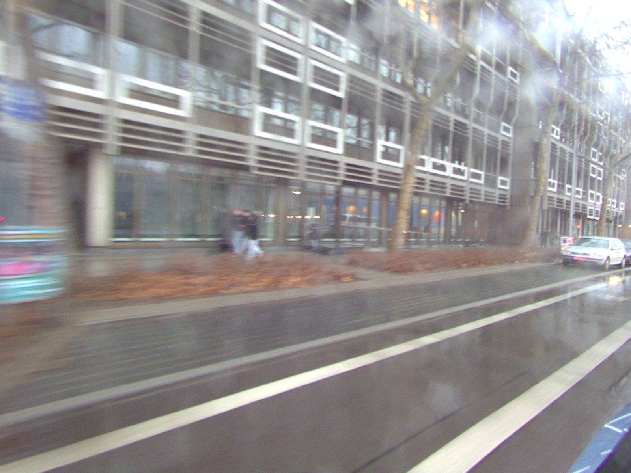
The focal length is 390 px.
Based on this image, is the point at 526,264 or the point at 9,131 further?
the point at 526,264

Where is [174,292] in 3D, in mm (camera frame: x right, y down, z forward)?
(-2582, 990, 7084)

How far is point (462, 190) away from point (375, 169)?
9.18m

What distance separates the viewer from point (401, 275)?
1147cm

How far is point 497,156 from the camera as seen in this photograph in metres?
32.3

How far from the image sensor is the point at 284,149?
17.0 meters

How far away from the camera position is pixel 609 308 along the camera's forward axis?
833 centimetres

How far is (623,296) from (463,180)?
19417 mm

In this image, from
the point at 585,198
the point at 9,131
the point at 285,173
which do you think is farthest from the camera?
the point at 585,198

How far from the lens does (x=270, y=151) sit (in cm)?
1518

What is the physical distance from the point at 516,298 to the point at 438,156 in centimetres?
1916

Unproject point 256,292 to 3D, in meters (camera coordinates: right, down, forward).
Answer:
(-1.18, 1.07, 7.81)

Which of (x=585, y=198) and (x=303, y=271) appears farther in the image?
(x=585, y=198)

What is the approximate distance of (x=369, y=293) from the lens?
8.94 meters

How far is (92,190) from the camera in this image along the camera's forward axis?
11.9 m

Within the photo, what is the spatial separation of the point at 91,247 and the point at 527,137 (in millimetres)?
31129

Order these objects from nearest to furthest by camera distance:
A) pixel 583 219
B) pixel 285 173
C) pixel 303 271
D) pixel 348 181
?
pixel 303 271 → pixel 285 173 → pixel 348 181 → pixel 583 219

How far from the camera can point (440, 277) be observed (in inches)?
452

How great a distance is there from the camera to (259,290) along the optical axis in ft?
26.8

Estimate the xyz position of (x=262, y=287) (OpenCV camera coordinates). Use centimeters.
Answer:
(-116, 107, 847)

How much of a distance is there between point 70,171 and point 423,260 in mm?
12674

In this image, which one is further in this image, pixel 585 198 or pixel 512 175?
pixel 585 198

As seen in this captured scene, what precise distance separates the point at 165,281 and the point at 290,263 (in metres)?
3.35
